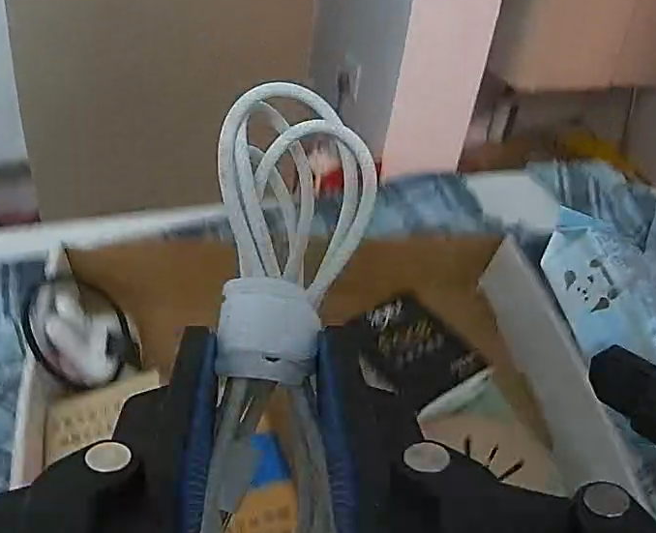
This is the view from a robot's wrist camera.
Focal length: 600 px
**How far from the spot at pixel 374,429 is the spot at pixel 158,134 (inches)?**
40.4 inches.

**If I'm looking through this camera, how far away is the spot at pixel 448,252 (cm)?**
32.4 centimetres.

